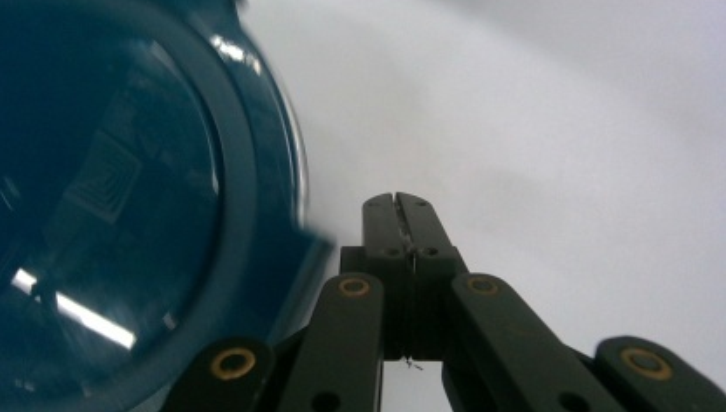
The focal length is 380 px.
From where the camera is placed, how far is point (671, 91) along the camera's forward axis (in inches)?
6.47

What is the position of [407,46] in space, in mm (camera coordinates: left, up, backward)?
(-20, 72, -170)

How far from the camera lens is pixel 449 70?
16.9 cm

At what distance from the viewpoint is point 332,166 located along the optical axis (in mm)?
167

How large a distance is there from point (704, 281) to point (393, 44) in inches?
6.51

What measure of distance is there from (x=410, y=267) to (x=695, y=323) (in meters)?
0.15

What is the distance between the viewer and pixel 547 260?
0.16m

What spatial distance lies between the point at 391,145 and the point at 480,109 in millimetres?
42

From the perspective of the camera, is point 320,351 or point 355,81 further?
point 355,81

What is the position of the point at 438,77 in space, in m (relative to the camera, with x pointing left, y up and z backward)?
(-0.034, 0.057, -0.169)

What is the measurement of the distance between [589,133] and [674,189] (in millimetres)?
42

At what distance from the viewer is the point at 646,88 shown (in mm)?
165

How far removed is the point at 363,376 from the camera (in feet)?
0.17

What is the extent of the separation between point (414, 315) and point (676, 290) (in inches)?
5.58

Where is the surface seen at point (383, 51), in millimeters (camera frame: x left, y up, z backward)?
(-9, 70, -171)

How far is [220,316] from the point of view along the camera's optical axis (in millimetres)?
131

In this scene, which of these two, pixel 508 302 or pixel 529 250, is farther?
pixel 529 250

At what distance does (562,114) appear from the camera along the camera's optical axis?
165 millimetres

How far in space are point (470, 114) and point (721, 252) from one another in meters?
0.12

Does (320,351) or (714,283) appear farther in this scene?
(714,283)

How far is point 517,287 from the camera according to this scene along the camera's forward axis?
15.9 centimetres
